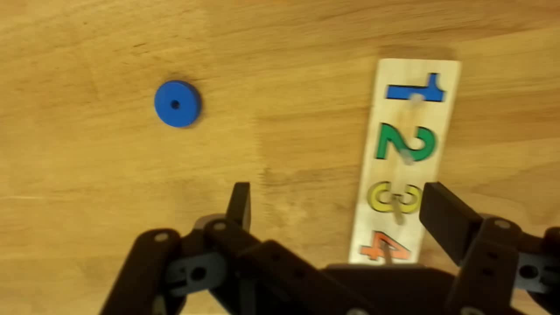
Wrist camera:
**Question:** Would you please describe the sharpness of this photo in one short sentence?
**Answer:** The photo is slightly soft and blurry.

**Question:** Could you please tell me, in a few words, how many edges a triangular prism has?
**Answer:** Nine edges

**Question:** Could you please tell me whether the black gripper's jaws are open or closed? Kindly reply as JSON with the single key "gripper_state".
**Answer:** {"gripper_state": "open"}

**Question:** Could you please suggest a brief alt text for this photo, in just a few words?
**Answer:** Blue ring and numbered board on a wooden surface

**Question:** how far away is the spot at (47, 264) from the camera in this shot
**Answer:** 14 inches

